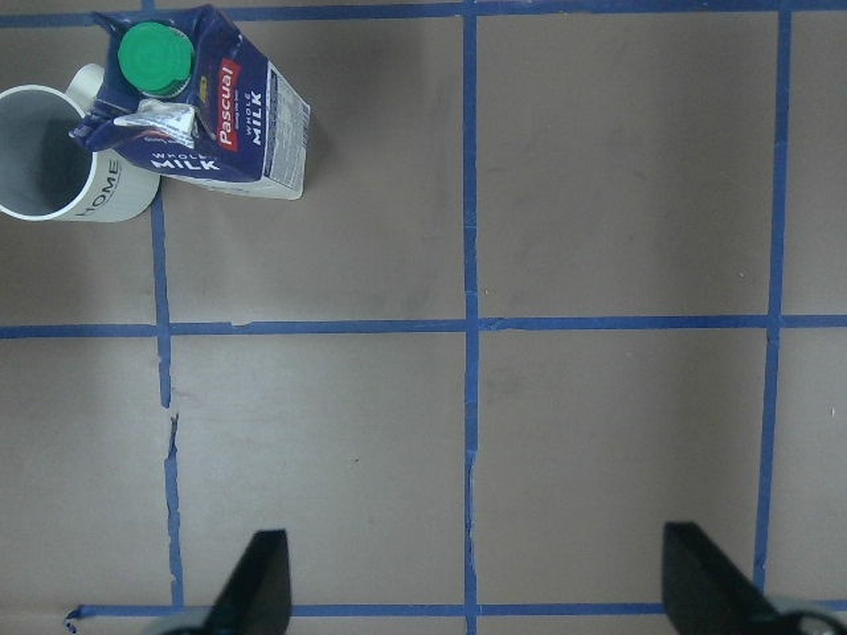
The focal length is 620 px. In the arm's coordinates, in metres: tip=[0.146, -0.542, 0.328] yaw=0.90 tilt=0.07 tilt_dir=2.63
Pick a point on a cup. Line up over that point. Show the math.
Cup: at (54, 179)
Going straight down, the gripper lands at: (447, 372)
Error right in the picture ~ -0.290 m
Error up in the picture ~ 0.153 m
Picture right, in the arm's axes = (cos(yaw), sin(yaw)) = (cos(0.90), sin(0.90)) = (0.622, 0.783)
Picture up, in the arm's axes = (-sin(yaw), cos(yaw)) = (-0.783, 0.622)
Move = error right * picture right + error up * picture up = -0.290 * (0.622, 0.783) + 0.153 * (-0.783, 0.622) = (-0.300, -0.132) m
Goal = tip + move = (0.146, -0.542) + (-0.300, -0.132) = (-0.154, -0.674) m
Distance to move = sqrt((-0.300)**2 + (-0.132)**2) = 0.328 m
Lined up to begin with (within 0.02 m)? 0.328 >= 0.02, so no
